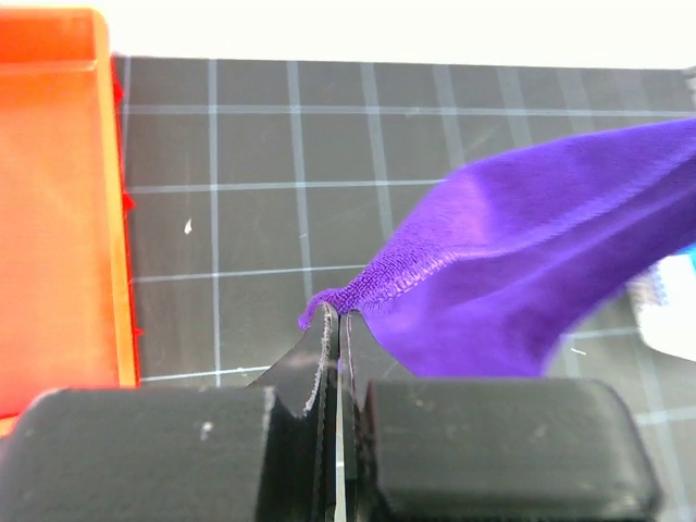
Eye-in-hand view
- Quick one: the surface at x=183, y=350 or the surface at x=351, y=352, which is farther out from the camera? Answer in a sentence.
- The surface at x=183, y=350, it's more distant.
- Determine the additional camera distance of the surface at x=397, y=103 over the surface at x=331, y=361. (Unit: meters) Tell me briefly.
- Just about 0.496 m.
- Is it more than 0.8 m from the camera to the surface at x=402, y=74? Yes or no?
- No.
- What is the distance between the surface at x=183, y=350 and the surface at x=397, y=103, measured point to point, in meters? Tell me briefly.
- Roughly 0.422 m.
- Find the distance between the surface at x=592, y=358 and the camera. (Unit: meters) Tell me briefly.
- 0.536 m.
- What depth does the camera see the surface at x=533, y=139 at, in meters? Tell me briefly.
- 0.614 m from the camera.
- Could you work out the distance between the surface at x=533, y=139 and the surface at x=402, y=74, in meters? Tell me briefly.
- About 0.210 m apart.
